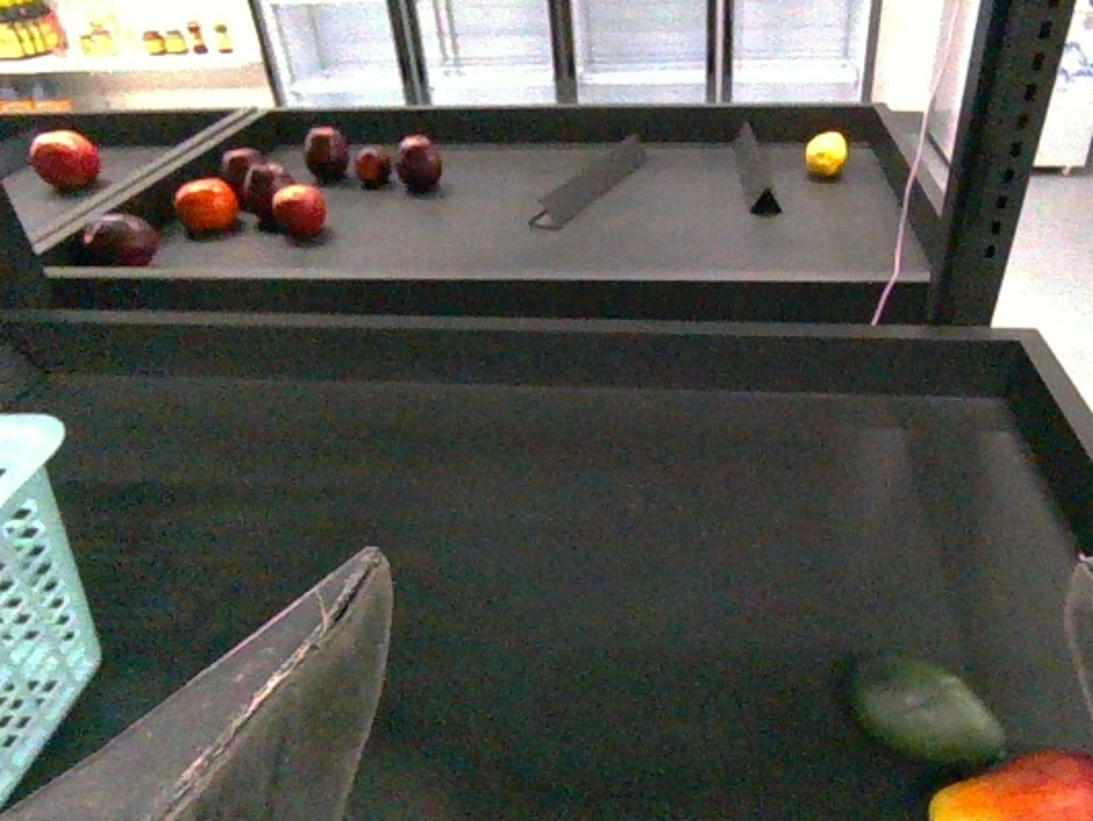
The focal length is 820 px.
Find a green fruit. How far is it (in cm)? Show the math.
Location: (926, 708)
Edges: (911, 758), (944, 669)
Apparent size = sqrt((944 - 911)^2 + (758 - 669)^2) = 95 px
Physical size: about 5.6 cm
Depth = focal length * physical size / apparent size = 820 * 5.6 / 95 = 48.3 cm
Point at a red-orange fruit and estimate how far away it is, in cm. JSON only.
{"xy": [1038, 815], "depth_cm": 42.9}
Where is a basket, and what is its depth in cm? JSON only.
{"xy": [38, 595], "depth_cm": 50.2}
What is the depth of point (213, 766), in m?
0.07
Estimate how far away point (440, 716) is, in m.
0.54
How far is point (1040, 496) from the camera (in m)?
0.72
